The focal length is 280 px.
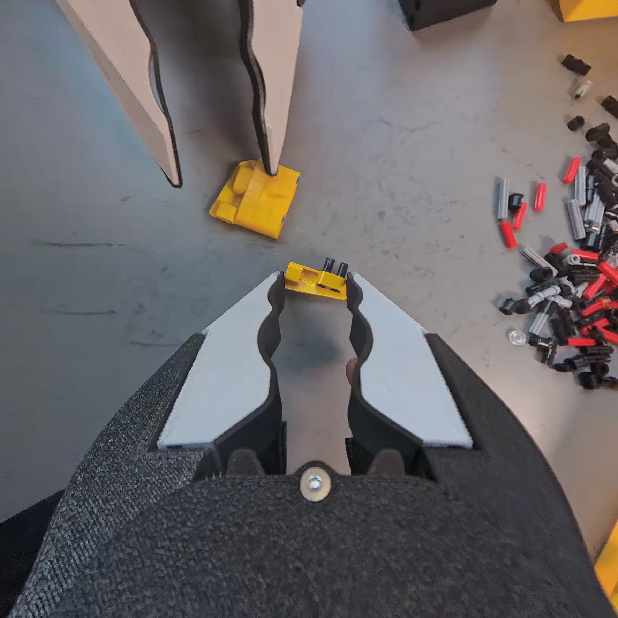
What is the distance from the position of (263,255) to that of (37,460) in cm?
15.9

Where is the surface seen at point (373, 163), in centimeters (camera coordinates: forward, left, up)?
(16.2, -3.8, 8.6)

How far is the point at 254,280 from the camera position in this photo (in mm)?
159

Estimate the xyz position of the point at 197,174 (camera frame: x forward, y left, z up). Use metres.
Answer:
(0.160, 0.063, 0.076)

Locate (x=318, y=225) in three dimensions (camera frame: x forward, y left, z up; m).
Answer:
(0.161, -0.006, 0.048)

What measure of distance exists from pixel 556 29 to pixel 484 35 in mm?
47

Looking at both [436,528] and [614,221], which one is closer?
[436,528]

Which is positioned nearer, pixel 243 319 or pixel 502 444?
pixel 502 444

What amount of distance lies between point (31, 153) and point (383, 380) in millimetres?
217

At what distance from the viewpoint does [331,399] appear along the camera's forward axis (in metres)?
0.159

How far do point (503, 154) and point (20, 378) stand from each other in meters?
0.300

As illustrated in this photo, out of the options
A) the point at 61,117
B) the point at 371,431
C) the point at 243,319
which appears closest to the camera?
the point at 371,431

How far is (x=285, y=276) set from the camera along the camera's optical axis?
149mm

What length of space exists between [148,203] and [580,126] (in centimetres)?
25.8

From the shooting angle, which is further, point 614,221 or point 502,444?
point 614,221

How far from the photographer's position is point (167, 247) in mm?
158

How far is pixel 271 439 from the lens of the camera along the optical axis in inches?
3.05

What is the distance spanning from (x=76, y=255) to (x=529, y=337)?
0.856 feet

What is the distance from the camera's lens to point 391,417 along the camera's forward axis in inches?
2.66

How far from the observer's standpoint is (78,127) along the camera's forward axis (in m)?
0.158

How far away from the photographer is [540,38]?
16.6 centimetres

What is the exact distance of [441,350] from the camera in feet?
0.282

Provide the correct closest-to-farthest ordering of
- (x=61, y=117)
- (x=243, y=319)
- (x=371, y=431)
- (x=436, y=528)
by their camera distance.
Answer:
(x=436, y=528)
(x=371, y=431)
(x=243, y=319)
(x=61, y=117)
